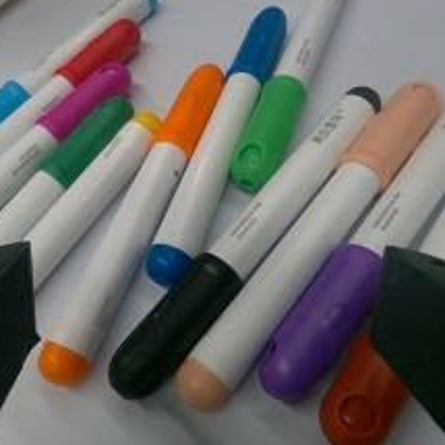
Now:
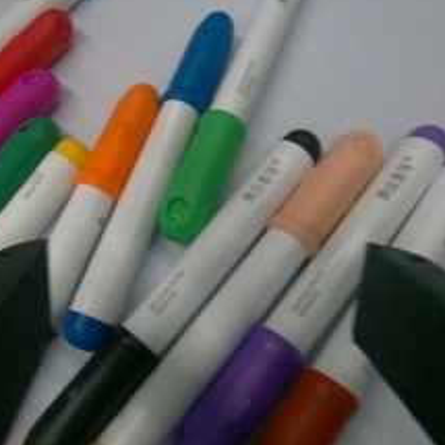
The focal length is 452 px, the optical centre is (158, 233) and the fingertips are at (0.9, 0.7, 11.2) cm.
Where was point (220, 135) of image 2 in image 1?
[283, 95]
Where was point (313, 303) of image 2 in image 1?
[393, 218]
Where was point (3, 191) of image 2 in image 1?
[85, 154]
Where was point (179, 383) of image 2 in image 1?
[268, 299]
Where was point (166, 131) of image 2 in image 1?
[233, 97]
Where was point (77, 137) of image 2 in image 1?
[150, 111]
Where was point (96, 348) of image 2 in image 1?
[176, 277]
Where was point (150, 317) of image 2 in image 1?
[232, 242]
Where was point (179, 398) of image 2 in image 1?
[268, 313]
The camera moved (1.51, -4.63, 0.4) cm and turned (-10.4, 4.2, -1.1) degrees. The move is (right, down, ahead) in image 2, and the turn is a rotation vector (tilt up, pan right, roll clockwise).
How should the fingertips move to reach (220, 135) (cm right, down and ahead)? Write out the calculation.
Same point in image 1: (283, 95)
Lens distortion: small
Corrected for the turn = (283, 95) rotated by (10.4, -4.2, 1.1) degrees = (259, 5)
Disparity in y = 5 - 135 = -130 px
Pixels from centre = 5 - 233 = -228 px
Depth = (focal length × move down - pixels from centre × move ahead) / disparity = (452 × (-4.63) - (-228) × 0.4) / (-130) = (-2092.76 - (-91.2)) / (-130) = -2001.56 / (-130) = 15.4 cm
Right of the camera = (x - centre x) × depth / focal length = (220 - 158) × 15.4 / 452 = 2.1 cm
Down from the camera = (y - centre y) × depth / focal length = (135 - 233) × 15.4 / 452 = -3.3 cm
From the fingertips = (right, down, depth) - fingertips = (2.1, -3.3, 15.4) - (0.9, 0.7, 11.2) = (1.2, -4.0, 4.2) cm
Between the fingers? no
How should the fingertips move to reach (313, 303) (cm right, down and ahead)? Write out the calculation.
Same point in image 1: (393, 218)
Lens distortion: small
Corrected for the turn = (393, 218) rotated by (10.4, -4.2, 1.1) degrees = (358, 141)
Disparity in y = 141 - 303 = -162 px
Pixels from centre = 141 - 233 = -92 px
Depth = (focal length × move down - pixels from centre × move ahead) / disparity = (452 × (-4.63) - (-92) × 0.4) / (-162) = (-2092.76 - (-36.8)) / (-162) = -2055.96 / (-162) = 12.7 cm
Right of the camera = (x - centre x) × depth / focal length = (313 - 158) × 12.7 / 452 = 4.4 cm
Down from the camera = (y - centre y) × depth / focal length = (303 - 233) × 12.7 / 452 = 2.0 cm
From the fingertips = (right, down, depth) - fingertips = (4.4, 2.0, 12.7) - (0.9, 0.7, 11.2) = (3.5, 1.3, 1.5) cm
Between the fingers? maybe
